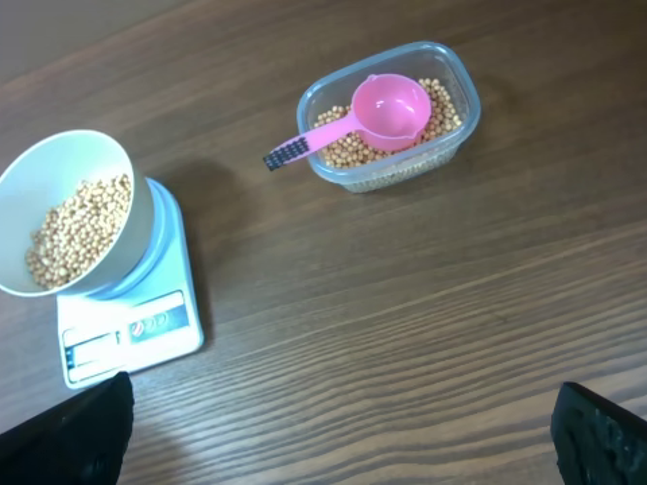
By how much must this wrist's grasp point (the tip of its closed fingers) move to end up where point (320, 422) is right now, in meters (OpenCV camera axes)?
(-0.007, 0.125, 0.294)

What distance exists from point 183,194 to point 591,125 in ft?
1.431

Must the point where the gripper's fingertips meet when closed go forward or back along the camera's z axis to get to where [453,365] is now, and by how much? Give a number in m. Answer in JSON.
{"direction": "forward", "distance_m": 0.279}

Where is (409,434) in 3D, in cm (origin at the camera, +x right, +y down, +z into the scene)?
(7.3, 16.3, 36.6)

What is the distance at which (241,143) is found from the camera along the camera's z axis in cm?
51.3

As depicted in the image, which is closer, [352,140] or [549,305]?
[549,305]

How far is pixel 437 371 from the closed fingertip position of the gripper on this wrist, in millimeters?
307

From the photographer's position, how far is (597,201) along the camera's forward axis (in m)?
0.386

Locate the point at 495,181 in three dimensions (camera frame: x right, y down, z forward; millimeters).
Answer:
(168, -60, 418)

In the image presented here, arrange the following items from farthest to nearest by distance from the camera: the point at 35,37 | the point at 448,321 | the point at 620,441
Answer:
1. the point at 35,37
2. the point at 448,321
3. the point at 620,441

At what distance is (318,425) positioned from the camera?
0.388 meters

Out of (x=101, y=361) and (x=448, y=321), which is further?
(x=101, y=361)

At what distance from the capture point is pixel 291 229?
18.05 inches

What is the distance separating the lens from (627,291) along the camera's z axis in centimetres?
35.6

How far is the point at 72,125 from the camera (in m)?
0.597

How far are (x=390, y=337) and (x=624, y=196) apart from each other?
249mm

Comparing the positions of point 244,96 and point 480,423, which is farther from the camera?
point 244,96

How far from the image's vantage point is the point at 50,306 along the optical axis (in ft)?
1.667

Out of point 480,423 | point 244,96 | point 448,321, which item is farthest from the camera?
point 244,96

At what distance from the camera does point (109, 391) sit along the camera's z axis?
88 millimetres

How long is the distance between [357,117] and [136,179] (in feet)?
0.694

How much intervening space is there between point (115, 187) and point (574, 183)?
46.3 cm

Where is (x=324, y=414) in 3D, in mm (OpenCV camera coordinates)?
(1, 153, 390)

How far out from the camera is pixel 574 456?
8.4 cm

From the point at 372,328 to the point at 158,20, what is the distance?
529mm

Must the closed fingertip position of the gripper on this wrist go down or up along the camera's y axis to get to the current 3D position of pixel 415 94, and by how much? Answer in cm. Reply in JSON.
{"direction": "up", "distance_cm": 17.7}

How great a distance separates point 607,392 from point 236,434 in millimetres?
319
